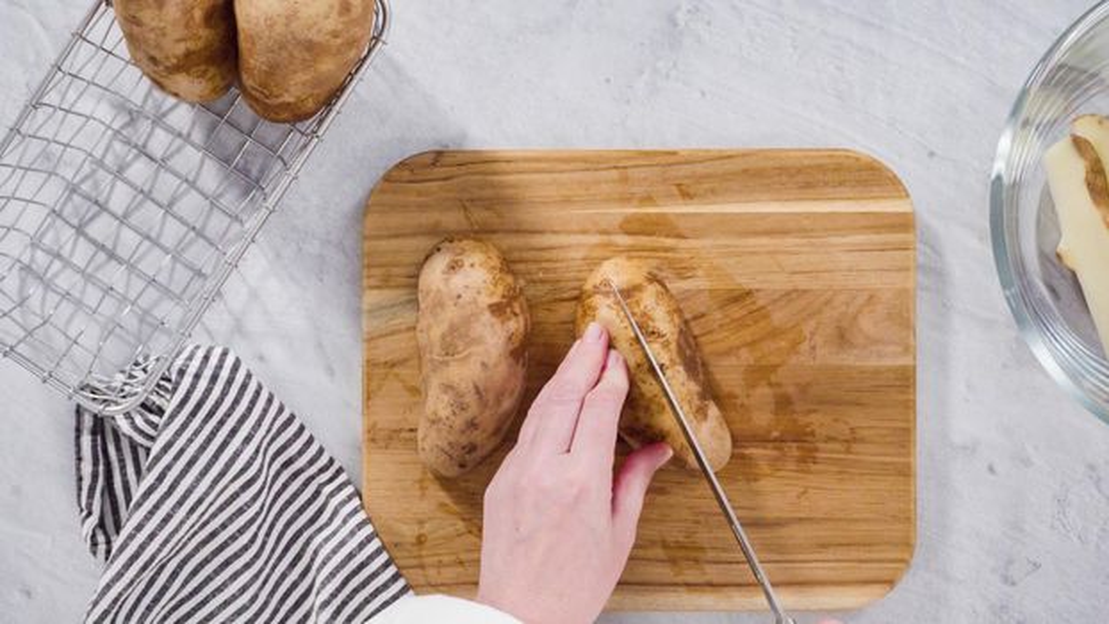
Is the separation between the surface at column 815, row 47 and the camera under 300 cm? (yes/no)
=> yes
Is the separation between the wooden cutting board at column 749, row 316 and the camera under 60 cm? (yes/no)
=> no
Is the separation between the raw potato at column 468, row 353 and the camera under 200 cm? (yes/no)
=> yes
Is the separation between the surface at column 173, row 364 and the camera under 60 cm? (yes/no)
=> no
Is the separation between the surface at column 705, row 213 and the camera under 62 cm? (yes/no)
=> no
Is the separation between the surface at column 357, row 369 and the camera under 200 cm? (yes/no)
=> yes
